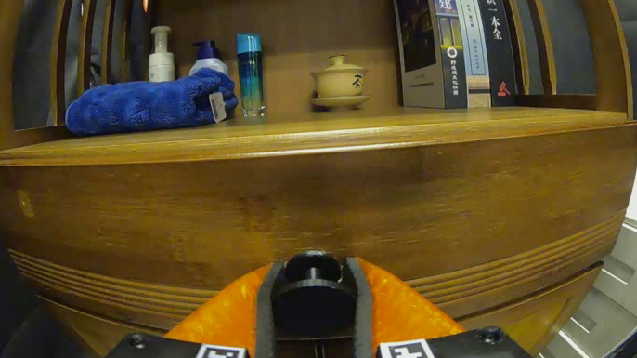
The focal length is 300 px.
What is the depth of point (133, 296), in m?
0.143
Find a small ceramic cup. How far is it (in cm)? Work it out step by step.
Pixel: (341, 79)
Edge pixels: (314, 76), (364, 76)
Size in the image = 364 - 314 = 50 px
Actual size ≈ 8.3 cm
Depth = focal length * actual size / size in the image = 300 * 8.3 / 50 = 49.8 cm
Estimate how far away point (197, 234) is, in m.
0.136
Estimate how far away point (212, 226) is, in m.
0.136
